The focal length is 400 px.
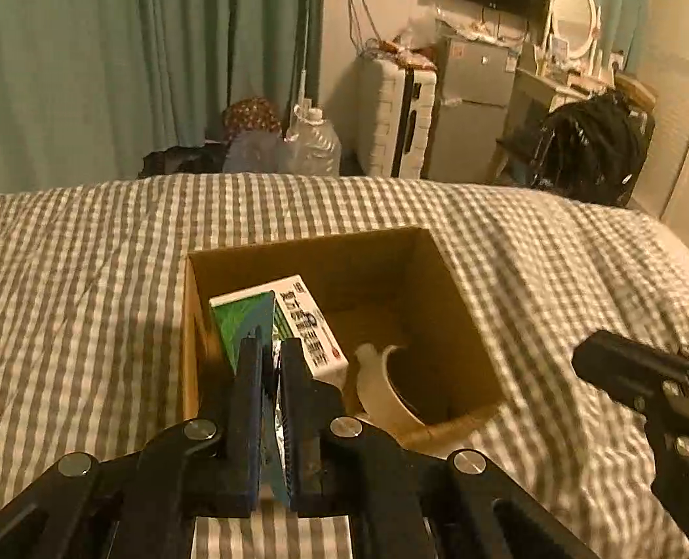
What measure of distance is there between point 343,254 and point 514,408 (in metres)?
0.227

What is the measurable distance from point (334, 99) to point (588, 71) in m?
1.607

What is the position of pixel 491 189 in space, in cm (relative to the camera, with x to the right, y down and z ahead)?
(24.0, -13.7, 60.8)

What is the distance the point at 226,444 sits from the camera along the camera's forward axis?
7.5 centimetres

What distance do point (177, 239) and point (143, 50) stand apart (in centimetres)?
177.8

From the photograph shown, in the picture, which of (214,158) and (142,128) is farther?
(214,158)

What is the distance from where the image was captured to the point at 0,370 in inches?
11.25

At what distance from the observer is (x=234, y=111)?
1.952 metres

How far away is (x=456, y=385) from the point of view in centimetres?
32.3

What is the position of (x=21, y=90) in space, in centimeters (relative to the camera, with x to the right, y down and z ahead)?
(-79.3, -47.7, 69.0)

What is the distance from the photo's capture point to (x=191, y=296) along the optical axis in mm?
300

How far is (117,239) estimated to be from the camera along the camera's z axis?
449 millimetres

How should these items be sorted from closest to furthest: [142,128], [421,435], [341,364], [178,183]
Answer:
[421,435]
[341,364]
[178,183]
[142,128]

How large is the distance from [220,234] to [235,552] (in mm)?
356

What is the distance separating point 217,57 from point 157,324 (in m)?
1.944

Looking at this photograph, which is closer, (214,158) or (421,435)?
(421,435)

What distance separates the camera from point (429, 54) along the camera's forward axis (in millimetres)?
1691

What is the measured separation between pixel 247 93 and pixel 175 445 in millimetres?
2290

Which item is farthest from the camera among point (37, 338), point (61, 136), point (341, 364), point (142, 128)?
point (142, 128)

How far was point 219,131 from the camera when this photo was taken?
2080 mm

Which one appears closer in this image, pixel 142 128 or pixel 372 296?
pixel 372 296

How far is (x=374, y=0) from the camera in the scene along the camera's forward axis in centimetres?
169.4

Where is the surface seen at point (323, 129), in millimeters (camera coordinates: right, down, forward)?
(-71, -596, 1541)
